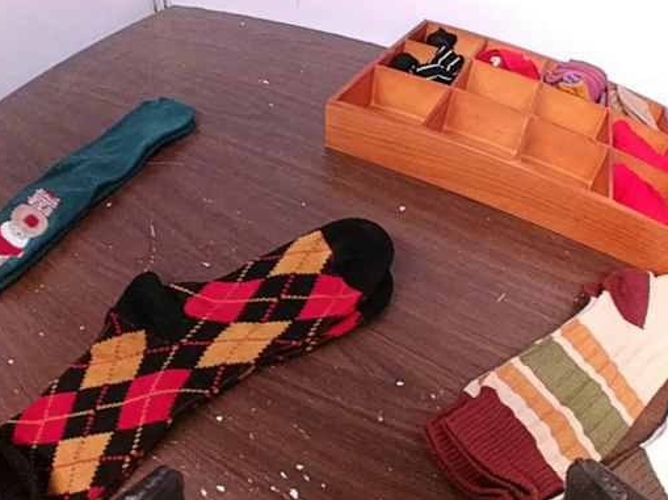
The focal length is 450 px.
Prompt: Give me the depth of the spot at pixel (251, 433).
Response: 0.235 meters

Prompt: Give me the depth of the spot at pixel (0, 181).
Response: 0.380 meters

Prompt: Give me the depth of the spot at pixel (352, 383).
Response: 0.257 meters

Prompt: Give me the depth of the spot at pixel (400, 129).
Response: 0.355 meters

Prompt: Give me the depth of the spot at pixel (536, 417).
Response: 0.229 meters

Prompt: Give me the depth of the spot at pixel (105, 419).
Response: 0.226 meters

